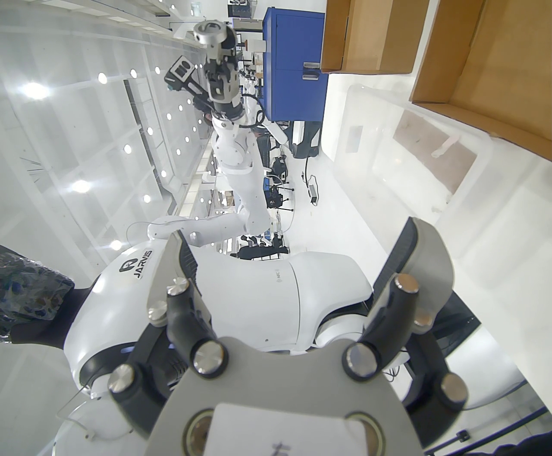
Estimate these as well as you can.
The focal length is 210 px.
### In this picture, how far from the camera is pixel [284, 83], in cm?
around 124.1 cm

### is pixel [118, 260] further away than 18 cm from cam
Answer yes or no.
yes

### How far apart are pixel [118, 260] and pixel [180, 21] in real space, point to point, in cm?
around 820.1 cm

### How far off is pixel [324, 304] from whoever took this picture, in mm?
around 465 mm

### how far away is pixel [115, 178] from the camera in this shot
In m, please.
around 4.310 m

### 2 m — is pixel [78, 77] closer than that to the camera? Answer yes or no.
no

